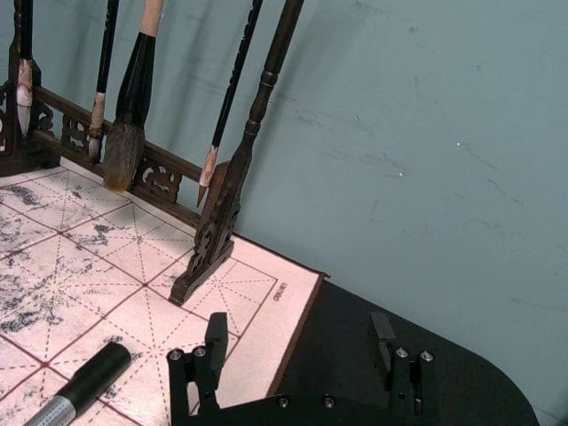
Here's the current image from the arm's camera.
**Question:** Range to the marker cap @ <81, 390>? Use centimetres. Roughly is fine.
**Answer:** 21 centimetres

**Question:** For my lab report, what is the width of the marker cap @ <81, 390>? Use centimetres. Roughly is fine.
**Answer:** 2 centimetres

